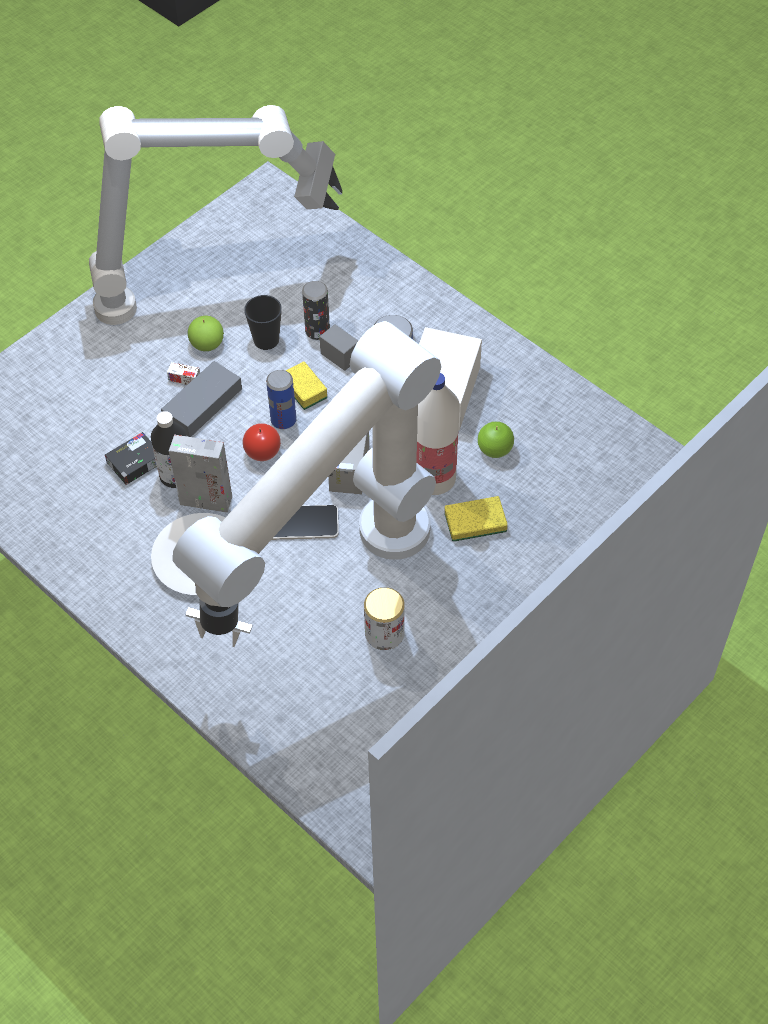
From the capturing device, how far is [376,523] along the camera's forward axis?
2987mm

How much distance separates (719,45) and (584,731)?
110.62 inches

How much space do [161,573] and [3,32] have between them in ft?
9.025

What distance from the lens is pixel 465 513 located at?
303.3 centimetres

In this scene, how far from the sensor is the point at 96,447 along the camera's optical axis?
10.379 feet

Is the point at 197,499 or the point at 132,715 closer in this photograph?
the point at 197,499

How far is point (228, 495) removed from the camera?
10.020 ft

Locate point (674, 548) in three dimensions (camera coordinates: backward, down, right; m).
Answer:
(-2.696, 0.063, 0.501)

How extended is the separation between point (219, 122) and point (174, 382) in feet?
1.819

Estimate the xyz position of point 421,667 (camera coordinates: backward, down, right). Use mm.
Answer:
(-2873, 286, 69)

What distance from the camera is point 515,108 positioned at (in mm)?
4795

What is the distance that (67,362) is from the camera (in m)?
3.290

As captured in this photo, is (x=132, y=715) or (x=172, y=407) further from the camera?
(x=132, y=715)

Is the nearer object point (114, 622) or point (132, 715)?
point (114, 622)

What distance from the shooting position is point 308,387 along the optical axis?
320.4 cm

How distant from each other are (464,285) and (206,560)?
2.046 metres

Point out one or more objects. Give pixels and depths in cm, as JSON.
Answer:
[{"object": "can", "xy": [384, 618], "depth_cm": 280.5}, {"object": "box", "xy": [182, 373], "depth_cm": 322.9}]

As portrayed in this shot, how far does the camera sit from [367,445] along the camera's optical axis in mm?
3114
